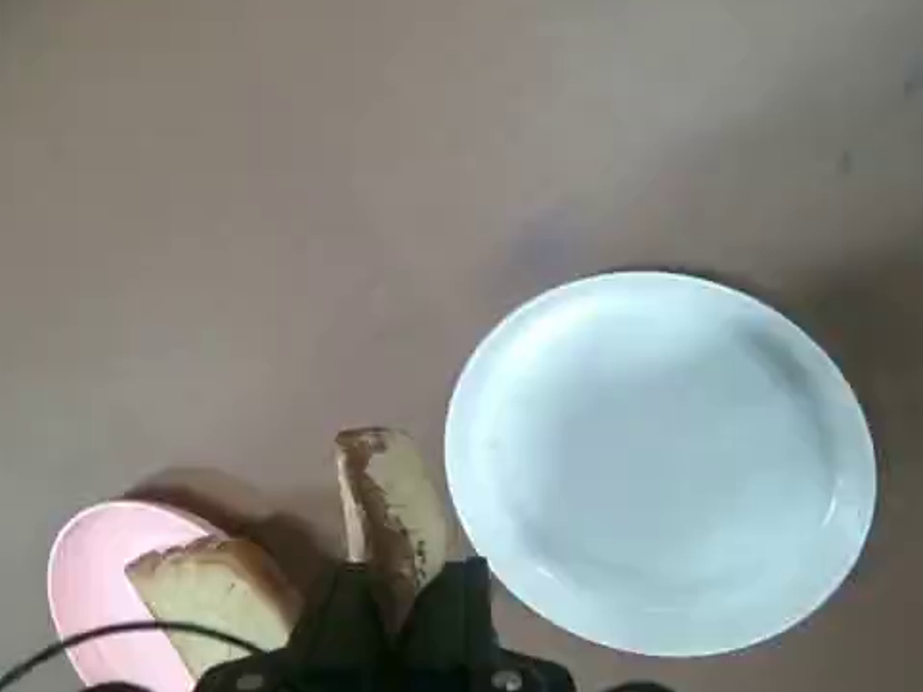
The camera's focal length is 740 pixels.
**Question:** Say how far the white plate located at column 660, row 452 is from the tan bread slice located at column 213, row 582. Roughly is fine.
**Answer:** 248 millimetres

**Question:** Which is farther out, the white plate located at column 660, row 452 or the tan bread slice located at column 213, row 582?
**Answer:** the tan bread slice

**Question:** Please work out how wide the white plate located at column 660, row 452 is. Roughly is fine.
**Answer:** 184 millimetres

